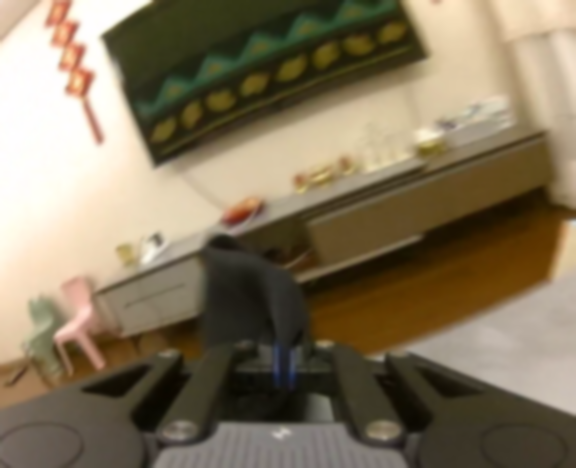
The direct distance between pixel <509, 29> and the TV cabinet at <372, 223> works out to 1.2 m.
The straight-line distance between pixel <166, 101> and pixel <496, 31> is 1.8 m.
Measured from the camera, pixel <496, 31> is 1.4 m away.
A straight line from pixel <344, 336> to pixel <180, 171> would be 1.2 m long.
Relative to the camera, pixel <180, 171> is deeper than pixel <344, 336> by 0.5 m.
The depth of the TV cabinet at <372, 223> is 1.4 m.
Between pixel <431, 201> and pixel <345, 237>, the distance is 0.4 m.
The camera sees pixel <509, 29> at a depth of 1.2 m.
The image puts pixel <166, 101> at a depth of 1.5 m.
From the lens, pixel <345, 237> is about 1.4 m away.
